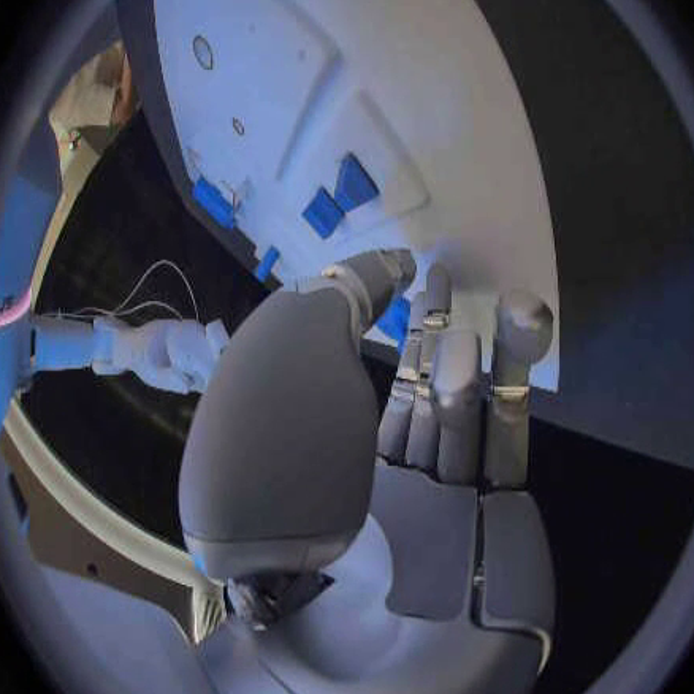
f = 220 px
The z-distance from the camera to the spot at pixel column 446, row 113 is 5.6 centimeters.
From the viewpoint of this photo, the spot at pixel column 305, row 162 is 11.6 centimeters away.
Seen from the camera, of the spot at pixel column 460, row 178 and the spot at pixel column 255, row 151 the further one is the spot at pixel column 255, row 151.
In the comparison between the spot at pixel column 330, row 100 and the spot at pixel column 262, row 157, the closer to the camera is the spot at pixel column 330, row 100.
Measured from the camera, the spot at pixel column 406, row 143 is 7.5 centimeters away.
